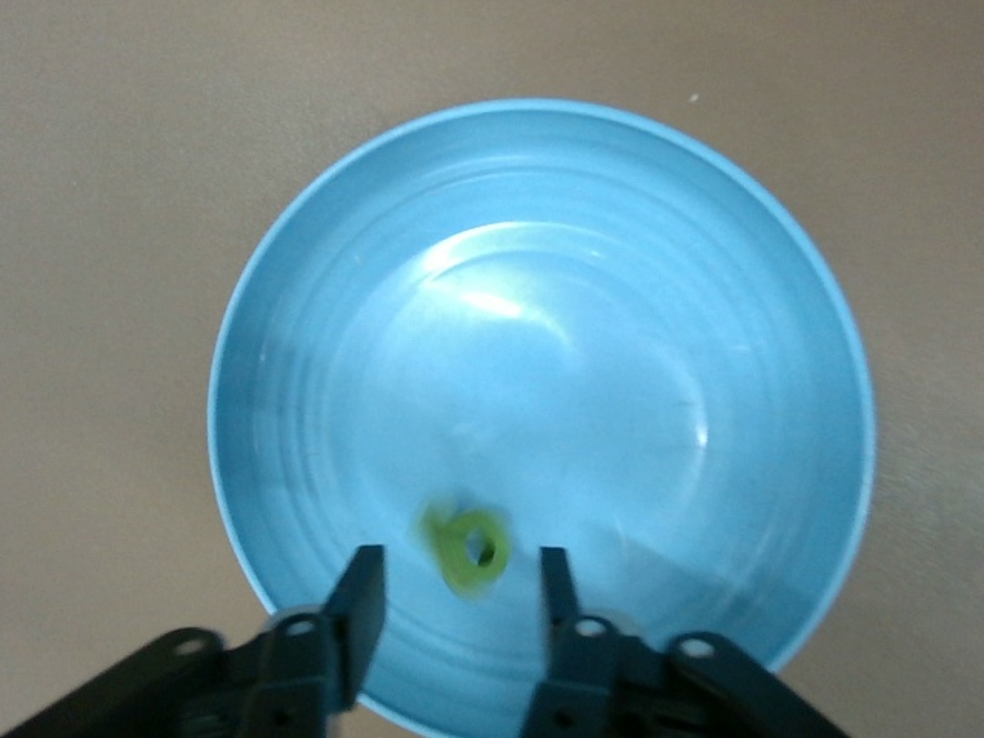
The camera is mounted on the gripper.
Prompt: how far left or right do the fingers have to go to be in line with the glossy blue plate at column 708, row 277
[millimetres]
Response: right: 73

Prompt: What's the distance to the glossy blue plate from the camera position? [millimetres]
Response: 177

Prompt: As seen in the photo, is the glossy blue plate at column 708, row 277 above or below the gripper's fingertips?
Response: above

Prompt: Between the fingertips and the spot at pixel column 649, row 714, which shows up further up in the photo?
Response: the fingertips

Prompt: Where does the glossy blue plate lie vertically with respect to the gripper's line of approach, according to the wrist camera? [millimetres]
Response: up: 90

